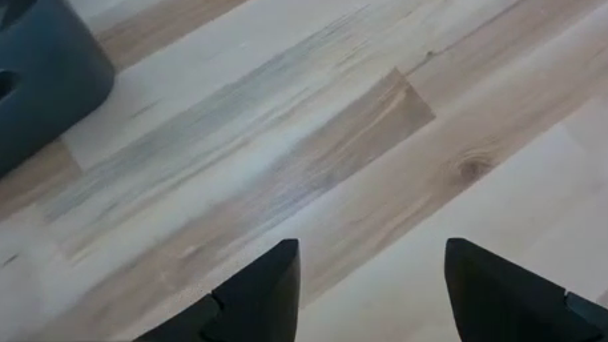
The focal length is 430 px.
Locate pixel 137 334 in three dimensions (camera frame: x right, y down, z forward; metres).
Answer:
(-0.086, 0.085, 0.227)

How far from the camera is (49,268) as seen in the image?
0.240 meters

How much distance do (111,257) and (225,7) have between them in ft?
0.550

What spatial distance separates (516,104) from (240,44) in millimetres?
175

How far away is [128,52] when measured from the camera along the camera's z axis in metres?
0.277

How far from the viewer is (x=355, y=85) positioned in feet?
0.863

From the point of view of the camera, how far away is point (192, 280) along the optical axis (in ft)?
0.766

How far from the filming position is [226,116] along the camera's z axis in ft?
0.857

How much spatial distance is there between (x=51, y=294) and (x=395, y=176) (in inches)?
7.78

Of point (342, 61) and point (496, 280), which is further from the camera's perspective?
point (342, 61)

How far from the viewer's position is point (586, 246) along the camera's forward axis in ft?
0.744

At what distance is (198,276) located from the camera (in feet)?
0.768

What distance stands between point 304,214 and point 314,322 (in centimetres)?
5.8

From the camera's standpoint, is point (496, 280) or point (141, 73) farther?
point (141, 73)

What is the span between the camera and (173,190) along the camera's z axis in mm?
249

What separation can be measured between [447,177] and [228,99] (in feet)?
0.453

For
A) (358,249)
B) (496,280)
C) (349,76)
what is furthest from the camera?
(349,76)

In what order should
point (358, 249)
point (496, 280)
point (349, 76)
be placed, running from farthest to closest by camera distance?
point (349, 76), point (358, 249), point (496, 280)

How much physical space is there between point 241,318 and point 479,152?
8.49 inches

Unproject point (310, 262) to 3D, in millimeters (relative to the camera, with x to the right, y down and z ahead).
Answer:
(4, 50, 233)

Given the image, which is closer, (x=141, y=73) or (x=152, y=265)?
(x=152, y=265)

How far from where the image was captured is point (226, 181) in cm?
24.9

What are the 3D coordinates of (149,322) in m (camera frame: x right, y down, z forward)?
(-0.080, 0.079, 0.228)
